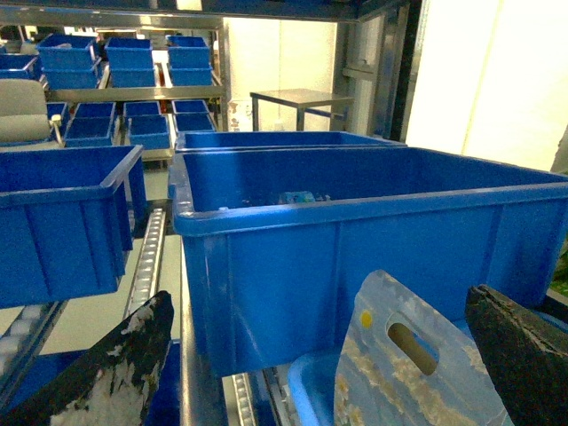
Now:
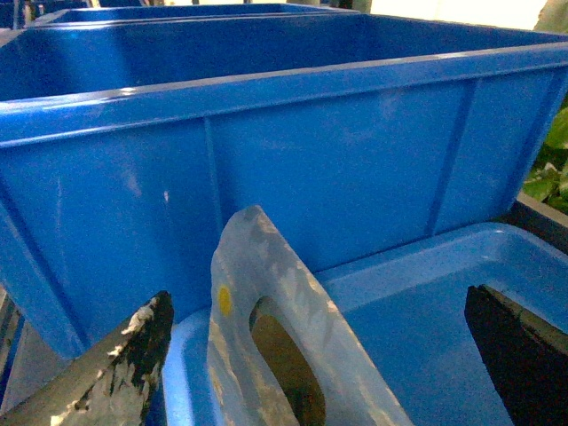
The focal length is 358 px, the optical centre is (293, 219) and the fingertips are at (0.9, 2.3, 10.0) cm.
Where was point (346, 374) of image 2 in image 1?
[447, 337]
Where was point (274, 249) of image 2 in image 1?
[399, 289]
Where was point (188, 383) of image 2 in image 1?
[308, 397]
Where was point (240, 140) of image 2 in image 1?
[356, 235]
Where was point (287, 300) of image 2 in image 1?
[410, 312]
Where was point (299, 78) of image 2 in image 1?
[396, 201]
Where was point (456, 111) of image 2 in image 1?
[490, 224]
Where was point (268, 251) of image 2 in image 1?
[395, 290]
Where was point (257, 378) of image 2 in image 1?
[392, 356]
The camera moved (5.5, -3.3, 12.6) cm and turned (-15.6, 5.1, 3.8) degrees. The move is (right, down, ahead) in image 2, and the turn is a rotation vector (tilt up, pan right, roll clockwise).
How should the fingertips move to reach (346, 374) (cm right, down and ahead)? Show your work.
Same point in image 1: (447, 337)
Lens distortion: small
Without the rotation = (447, 337) rotated by (15.6, -5.1, -3.8) degrees = (408, 225)
Disparity in y = 225 - 374 = -149 px
Pixels from centre = 225 - 219 = 6 px
Depth = (focal length · move down - pixels from centre · move ahead) / disparity = (358 · (-3.3) - 6 · 12.6) / (-149) = (-1181.4 - 75.6) / (-149) = -1257 / (-149) = 8.4 cm
Right of the camera = (x - centre x) · depth / focal length = (346 - 293) · 8.4 / 358 = 1.2 cm
Down from the camera = (y - centre y) · depth / focal length = (374 - 219) · 8.4 / 358 = 3.6 cm
Offset = (right, down, depth) - fingertips = (1.2, 3.6, 8.4) - (0.9, 2.3, 10.0) = (0.3, 1.3, -1.6) cm
Between the fingers? yes
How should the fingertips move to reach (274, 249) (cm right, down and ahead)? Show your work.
Same point in image 1: (399, 289)
Lens distortion: small
Without the rotation = (399, 289) rotated by (15.6, -5.1, -3.8) degrees = (365, 184)
Disparity in x = 365 - 274 = 91 px
Pixels from centre = 365 - 293 = 72 px
Depth = (focal length · move right - pixels from centre · move ahead) / disparity = (358 · 5.5 - 72 · 12.6) / 91 = (1969 - 907.2) / 91 = 1061.8 / 91 = 11.7 cm
Right of the camera = (x - centre x) · depth / focal length = (274 - 293) · 11.7 / 358 = -0.6 cm
Down from the camera = (y - centre y) · depth / focal length = (249 - 219) · 11.7 / 358 = 1.0 cm
Offset = (right, down, depth) - fingertips = (-0.6, 1.0, 11.7) - (0.9, 2.3, 10.0) = (-1.5, -1.3, 1.7) cm
Between the fingers? no
